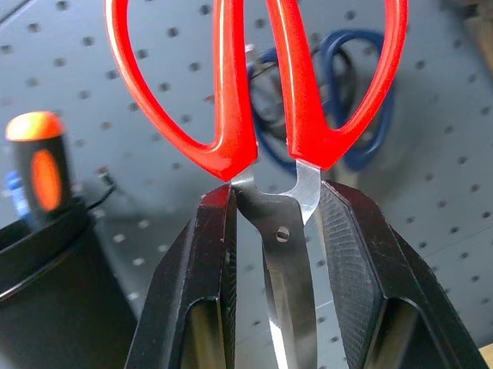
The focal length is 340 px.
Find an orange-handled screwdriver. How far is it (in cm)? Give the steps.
Pixel: (34, 133)
Edge pixels: (29, 112), (59, 213)
Apparent size = sqrt((59 - 29)**2 + (213 - 112)**2) = 105 px
Real size ~ 6.0 cm
Depth = focal length * real size / apparent size = 340 * 6.0 / 105 = 19.4 cm
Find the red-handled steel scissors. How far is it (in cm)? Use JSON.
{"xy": [317, 146], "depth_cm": 9.8}
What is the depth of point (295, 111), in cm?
9.5
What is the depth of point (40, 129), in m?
0.184
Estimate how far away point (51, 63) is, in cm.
23.7
